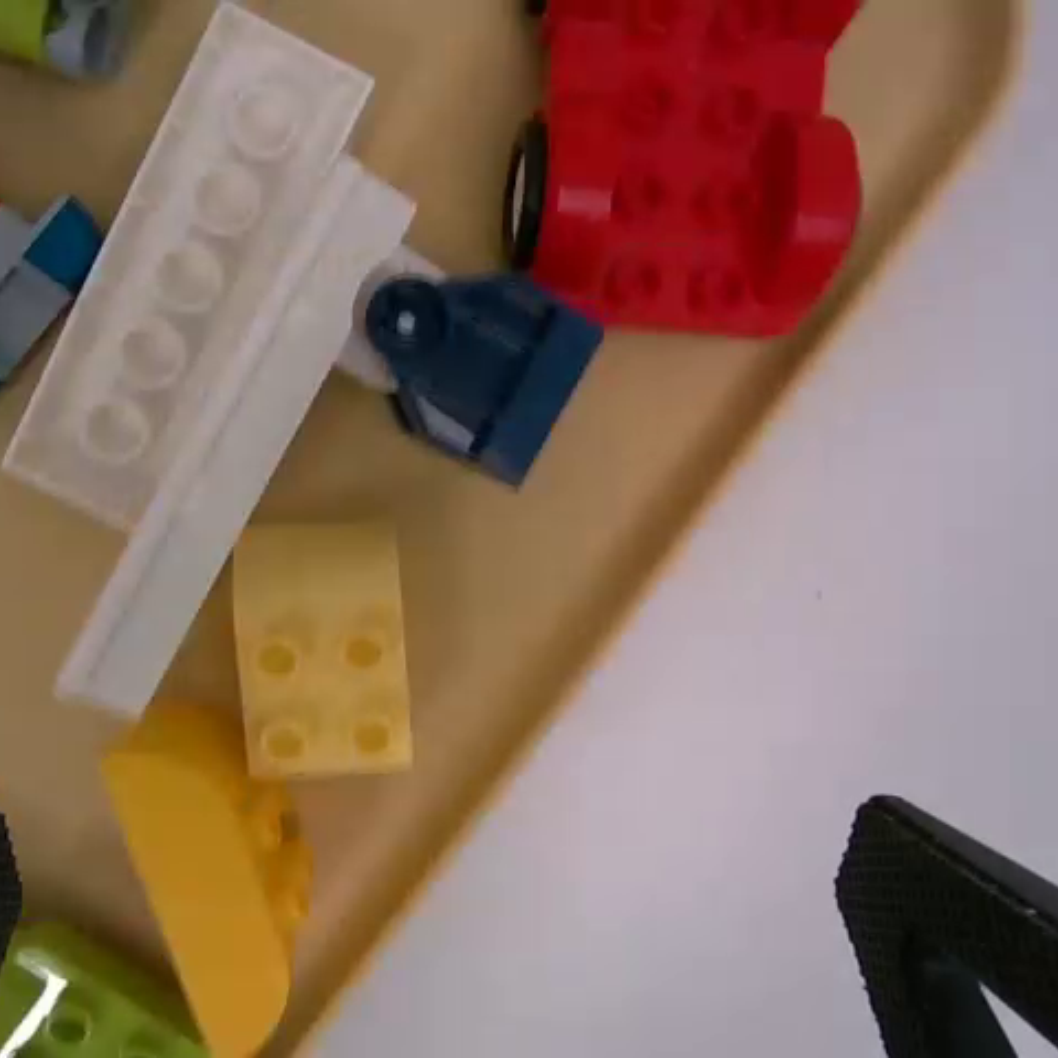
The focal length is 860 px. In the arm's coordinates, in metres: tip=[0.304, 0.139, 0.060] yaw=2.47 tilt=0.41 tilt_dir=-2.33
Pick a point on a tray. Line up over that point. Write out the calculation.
Tray: at (554, 629)
Where the gripper would land: (417, 700)
Offset right in the picture ≈ 0.030 m
Offset up in the picture ≈ 0.011 m
Picture right, in the arm's axes = (cos(yaw), sin(yaw)) = (cos(2.47), sin(2.47)) = (-0.783, 0.622)
Picture up, in the arm's axes = (-sin(yaw), cos(yaw)) = (-0.622, -0.783)
Move = offset right × picture right + offset up × picture up = 0.030 × (-0.783, 0.622) + 0.011 × (-0.622, -0.783) = (-0.030, 0.010) m
Goal = tip + move = (0.304, 0.139) + (-0.030, 0.010) = (0.274, 0.149) m
Length of the move = √((-0.030)² + 0.010²) = 0.032 m
Already lined up (within 0.02 m)? 0.032 ≥ 0.02, so no
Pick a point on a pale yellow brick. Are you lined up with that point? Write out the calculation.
Pale yellow brick: at (325, 653)
Where the gripper would land: (417, 700)
Offset right in the picture ≈ -0.018 m
Offset up in the picture ≈ 0.010 m
Picture right, in the arm's axes = (cos(yaw), sin(yaw)) = (cos(2.47), sin(2.47)) = (-0.783, 0.622)
Picture up, in the arm's axes = (-sin(yaw), cos(yaw)) = (-0.622, -0.783)
Move = offset right × picture right + offset up × picture up = -0.018 × (-0.783, 0.622) + 0.010 × (-0.622, -0.783) = (0.008, -0.019) m
Goal = tip + move = (0.304, 0.139) + (0.008, -0.019) = (0.312, 0.120) m
Length of the move = √(0.008² + (-0.019)²) = 0.021 m
Lined up (within 0.02 m)? 0.021 ≥ 0.02, so no
